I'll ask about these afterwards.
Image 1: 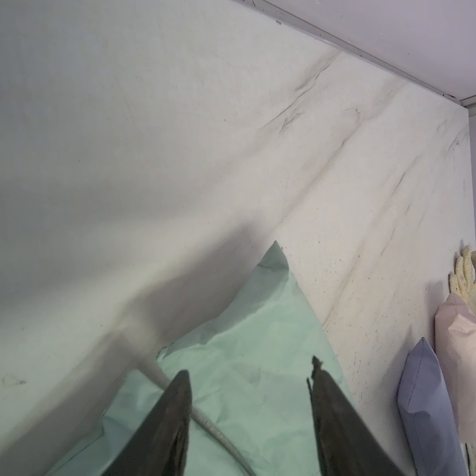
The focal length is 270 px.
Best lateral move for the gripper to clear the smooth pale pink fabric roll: left.
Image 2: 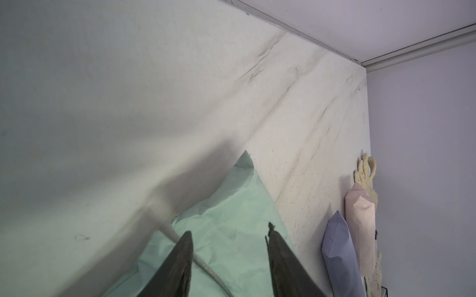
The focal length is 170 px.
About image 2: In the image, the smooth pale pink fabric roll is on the right.
